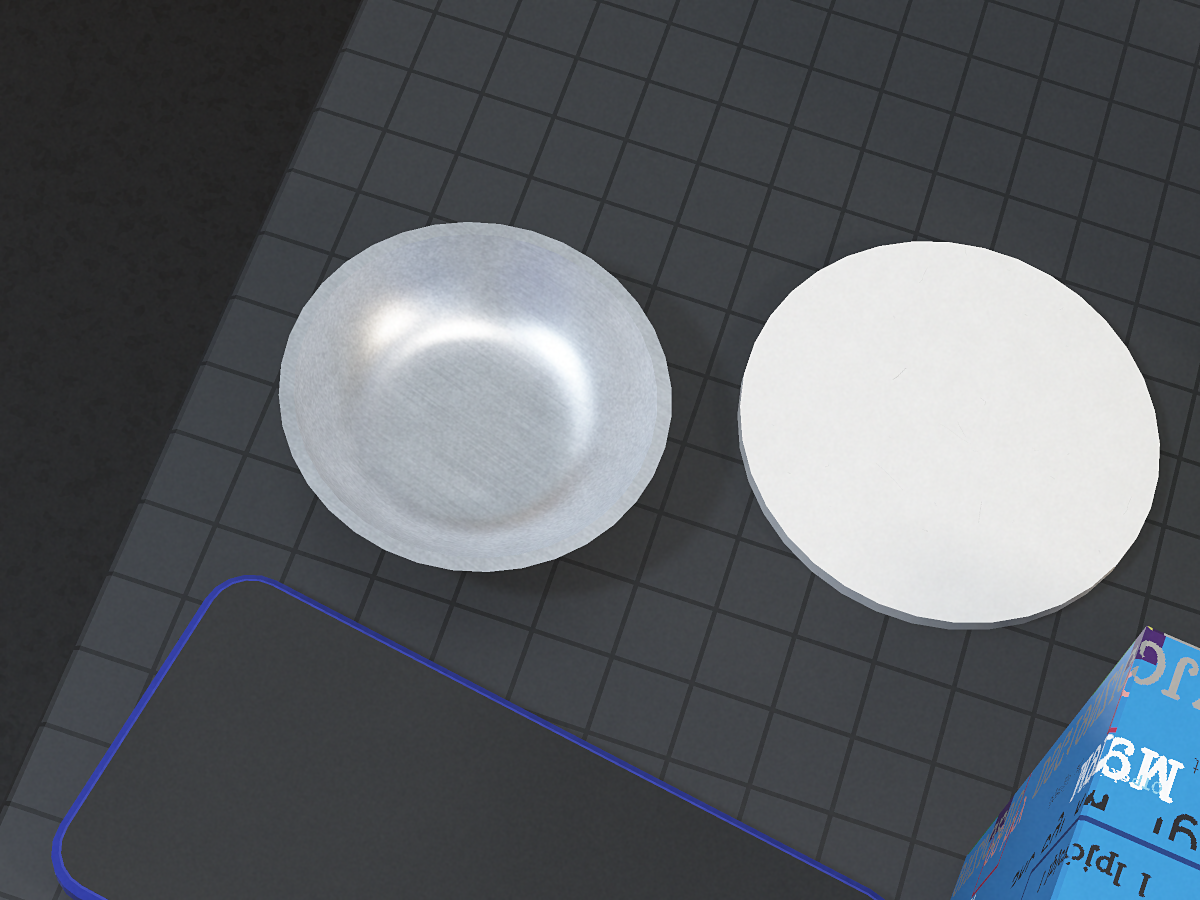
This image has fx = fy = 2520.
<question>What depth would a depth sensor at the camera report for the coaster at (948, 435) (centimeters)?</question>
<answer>54.4</answer>
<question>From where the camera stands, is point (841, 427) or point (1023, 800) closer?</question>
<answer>point (1023, 800)</answer>
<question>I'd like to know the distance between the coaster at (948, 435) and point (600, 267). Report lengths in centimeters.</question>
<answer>8.4</answer>
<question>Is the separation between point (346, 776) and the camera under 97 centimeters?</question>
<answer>yes</answer>
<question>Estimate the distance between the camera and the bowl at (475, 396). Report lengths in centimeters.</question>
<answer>53.7</answer>
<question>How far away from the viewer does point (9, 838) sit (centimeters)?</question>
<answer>48.9</answer>
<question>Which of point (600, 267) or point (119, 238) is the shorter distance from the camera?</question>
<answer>point (600, 267)</answer>
